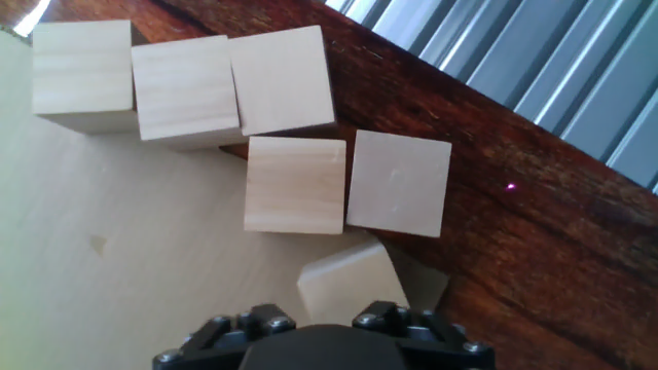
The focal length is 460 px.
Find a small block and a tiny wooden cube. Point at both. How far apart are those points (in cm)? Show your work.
Small block: at (401, 162), depth: about 28.5 cm
Tiny wooden cube: at (295, 165), depth: about 28.6 cm
Offset across the image: about 6.5 cm
Depth offset = 28.6 - 28.5 = 0.1 cm
Distance = sqrt(offset across the image^2 + depth offset^2) = sqrt(6.5^2 + 0.1^2) = 6.5 cm
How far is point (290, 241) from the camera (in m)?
0.34
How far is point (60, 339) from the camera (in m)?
0.35
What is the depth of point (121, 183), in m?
0.35
